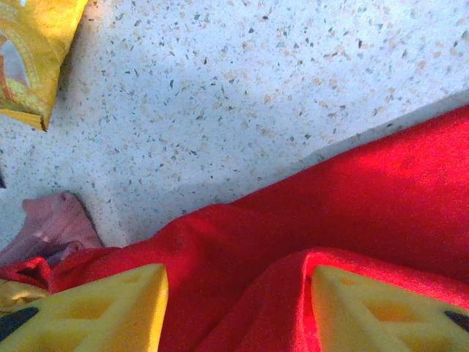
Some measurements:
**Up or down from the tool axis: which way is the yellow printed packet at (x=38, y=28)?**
up

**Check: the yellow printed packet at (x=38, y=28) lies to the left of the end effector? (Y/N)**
Y

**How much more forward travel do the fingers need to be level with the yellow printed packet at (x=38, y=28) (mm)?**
110

